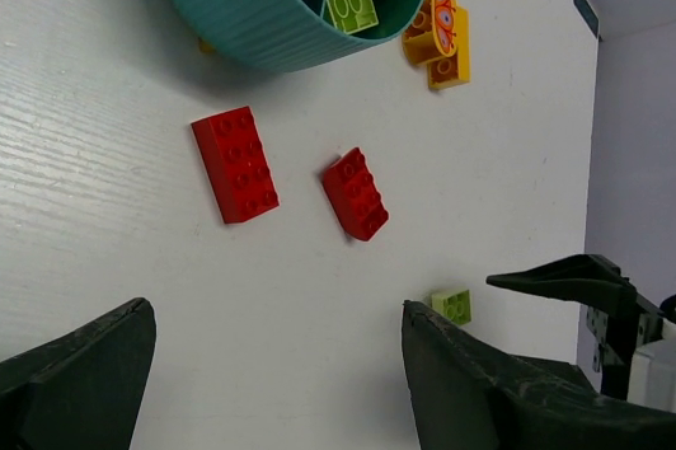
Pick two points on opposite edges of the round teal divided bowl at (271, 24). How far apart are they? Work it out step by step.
True span ≈ 13.5 cm
Opposite edges: (178, 8), (417, 8)
Span in pixels = 417 − 178 = 239 px
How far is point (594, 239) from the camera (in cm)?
77.7
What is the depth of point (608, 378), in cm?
34.3
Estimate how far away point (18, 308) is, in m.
0.23
